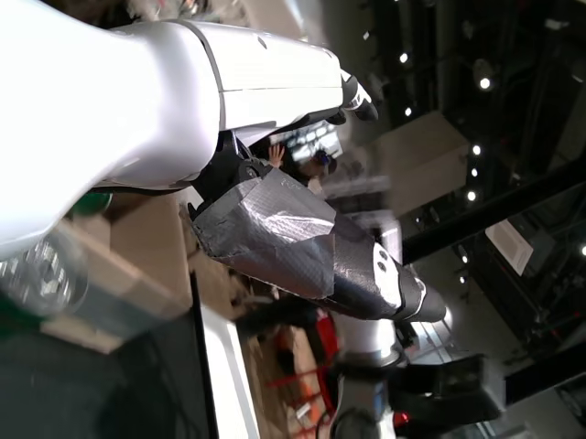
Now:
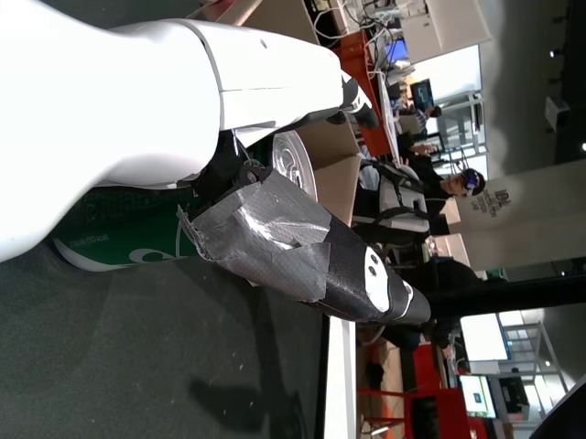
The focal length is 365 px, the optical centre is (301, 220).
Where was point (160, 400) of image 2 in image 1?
out of view
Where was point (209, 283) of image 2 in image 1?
[42, 380]
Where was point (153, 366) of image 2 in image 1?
out of view
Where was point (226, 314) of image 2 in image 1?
[74, 402]
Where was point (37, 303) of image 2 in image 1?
out of view
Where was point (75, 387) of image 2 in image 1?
out of view
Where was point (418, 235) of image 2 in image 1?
hidden
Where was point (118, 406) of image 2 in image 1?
out of view
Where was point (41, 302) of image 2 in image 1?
out of view
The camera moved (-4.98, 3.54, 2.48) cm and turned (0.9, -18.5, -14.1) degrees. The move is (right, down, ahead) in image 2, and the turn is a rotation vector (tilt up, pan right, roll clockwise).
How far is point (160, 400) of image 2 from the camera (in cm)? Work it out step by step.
Same point in image 1: out of view, so can't triangulate
Depth by eye ~ 23.9 cm
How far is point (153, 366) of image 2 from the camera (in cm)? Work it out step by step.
Same point in image 1: out of view, so can't triangulate
Depth by eye ~ 23.9 cm
